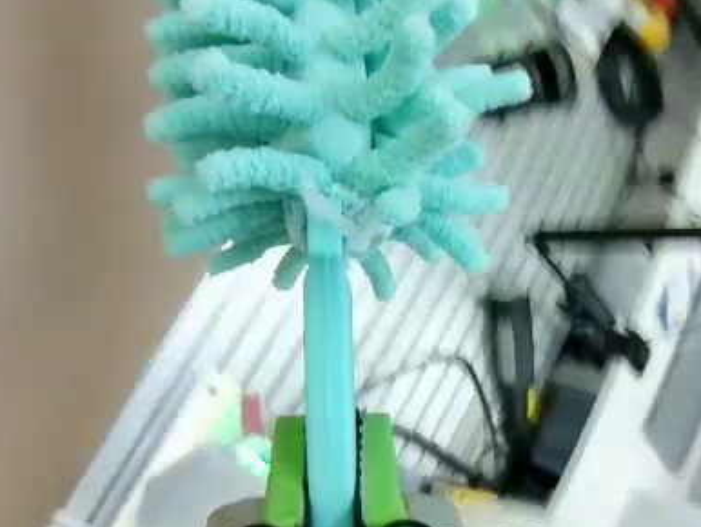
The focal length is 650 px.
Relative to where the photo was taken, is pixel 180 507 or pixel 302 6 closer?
pixel 302 6

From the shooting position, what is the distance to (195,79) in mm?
115

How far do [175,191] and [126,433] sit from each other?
1.596 feet

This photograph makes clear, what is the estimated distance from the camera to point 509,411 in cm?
79.9

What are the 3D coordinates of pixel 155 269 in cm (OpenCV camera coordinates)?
(-12.5, 0.3, 40.9)

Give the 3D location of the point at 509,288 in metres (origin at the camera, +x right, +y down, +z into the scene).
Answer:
(0.207, 0.030, 0.833)

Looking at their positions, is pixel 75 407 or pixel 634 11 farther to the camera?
pixel 634 11

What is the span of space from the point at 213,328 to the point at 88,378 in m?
0.223

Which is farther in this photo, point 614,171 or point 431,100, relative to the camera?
point 614,171

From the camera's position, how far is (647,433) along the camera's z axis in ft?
2.564

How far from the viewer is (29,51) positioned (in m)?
0.361

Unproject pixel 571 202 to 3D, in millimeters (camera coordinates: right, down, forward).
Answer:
(332, -94, 947)

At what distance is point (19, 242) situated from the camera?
1.183 ft

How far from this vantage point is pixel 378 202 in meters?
0.124

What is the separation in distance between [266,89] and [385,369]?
2.009 ft

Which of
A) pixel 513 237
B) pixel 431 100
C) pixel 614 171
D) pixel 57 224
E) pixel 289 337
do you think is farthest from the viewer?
pixel 614 171

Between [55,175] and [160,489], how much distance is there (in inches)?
12.01

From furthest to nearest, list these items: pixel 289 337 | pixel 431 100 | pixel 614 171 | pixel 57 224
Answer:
pixel 614 171 > pixel 289 337 > pixel 57 224 > pixel 431 100

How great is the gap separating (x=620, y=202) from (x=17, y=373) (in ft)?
3.118

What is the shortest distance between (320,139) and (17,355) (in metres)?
0.318

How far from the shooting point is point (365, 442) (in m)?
0.130

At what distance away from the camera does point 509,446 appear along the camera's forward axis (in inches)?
31.14

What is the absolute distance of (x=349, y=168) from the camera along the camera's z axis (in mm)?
123
